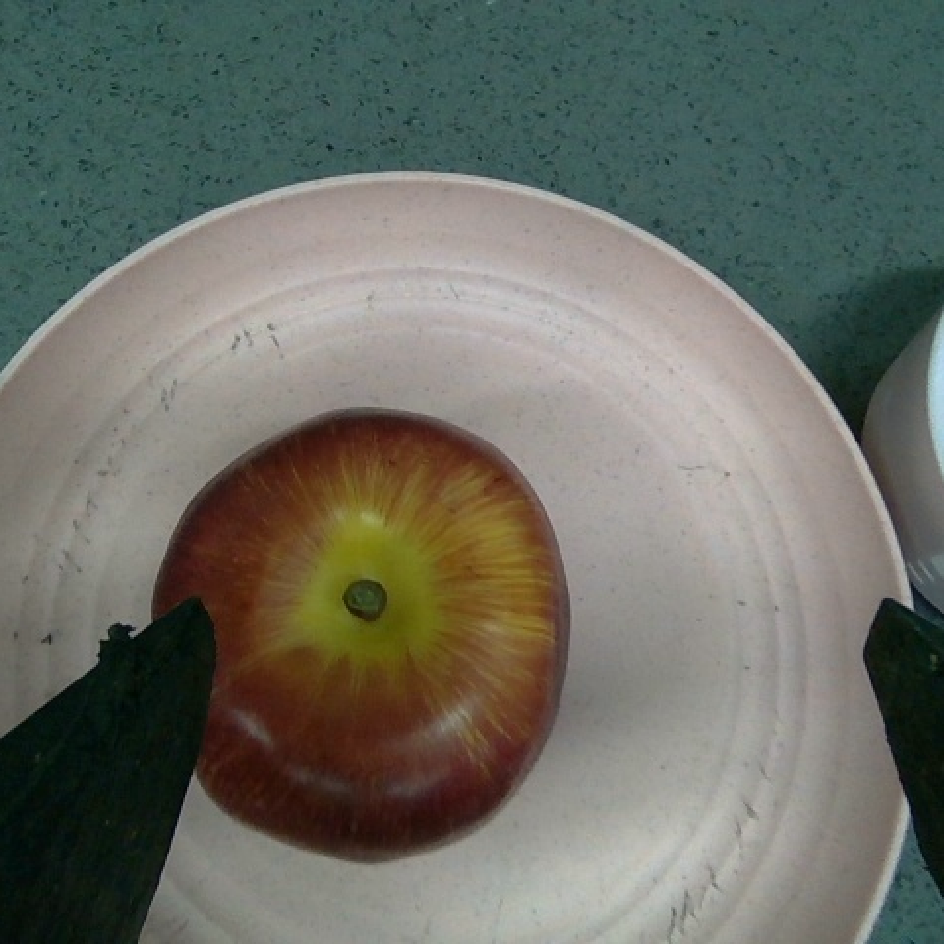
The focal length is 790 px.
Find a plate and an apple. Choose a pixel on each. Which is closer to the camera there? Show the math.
Plate: pixel (710, 797), depth ≈ 19.4 cm
Apple: pixel (370, 559), depth ≈ 12.4 cm
Depths: 12.4 < 19.4
Closer to the camera: apple
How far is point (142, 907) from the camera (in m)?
0.085
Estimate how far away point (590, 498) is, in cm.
21.0
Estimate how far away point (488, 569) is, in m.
0.125
